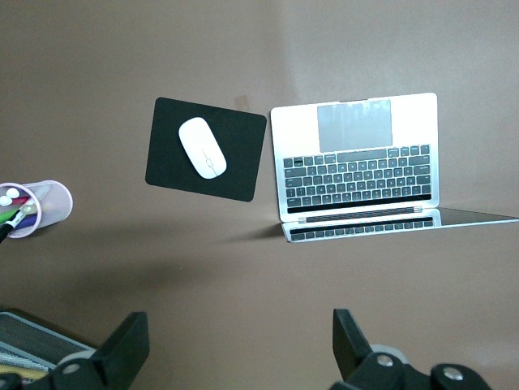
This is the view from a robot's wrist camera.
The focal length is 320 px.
If this image had been mistakenly mirrored left-to-right, on which side of the laptop at pixel (355, 162) would the white mouse at pixel (197, 138) appear, right or left?
Answer:
Right
If the white mouse at pixel (197, 138) tows the laptop at pixel (355, 162) behind it, which way is the pair heading in the image, right or left?
Answer:
Left
